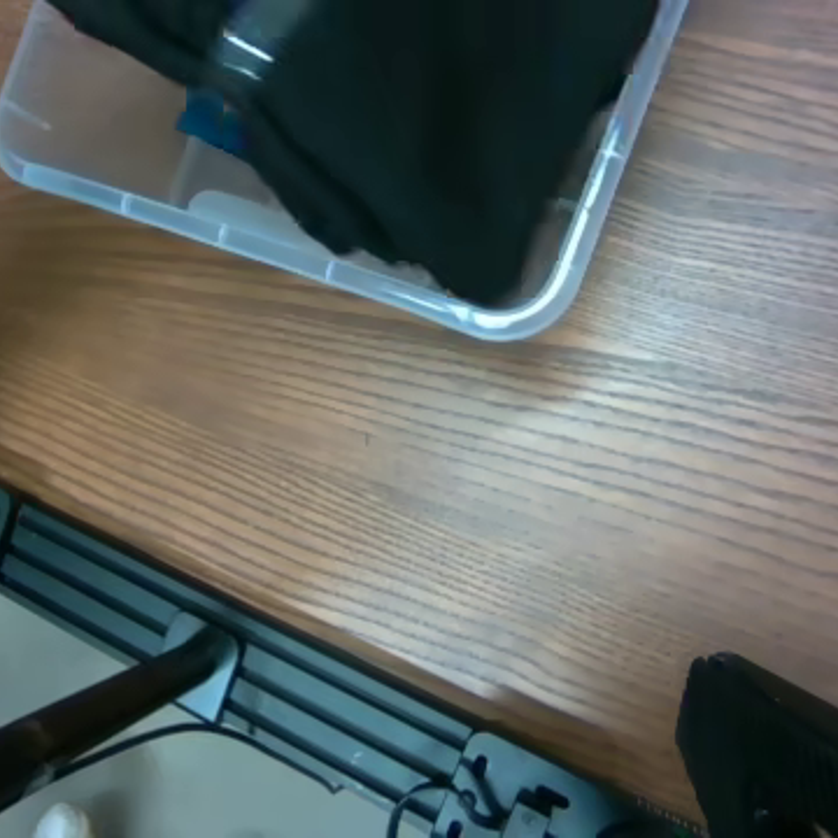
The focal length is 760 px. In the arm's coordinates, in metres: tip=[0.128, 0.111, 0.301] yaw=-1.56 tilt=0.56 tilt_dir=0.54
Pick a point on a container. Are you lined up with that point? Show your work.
Container: at (89, 143)
Going straight down, the gripper lands at: (514, 511)
Gap right in the picture ≈ -0.202 m
Gap up in the picture ≈ 0.187 m
Picture right, in the arm's axes = (cos(yaw), sin(yaw)) = (cos(-1.56), sin(-1.56)) = (0.011, -1.000)
Picture up, in the arm's axes = (-sin(yaw), cos(yaw)) = (1.000, 0.011)
Move = gap right · picture right + gap up · picture up = -0.202 · (0.011, -1.000) + 0.187 · (1.000, 0.011) = (0.185, 0.204) m
Goal = tip + move = (0.128, 0.111) + (0.185, 0.204) = (0.313, 0.315) m
Distance to move = √(0.185² + 0.204²) = 0.275 m
Lined up (within 0.02 m)? 0.275 ≥ 0.02, so no
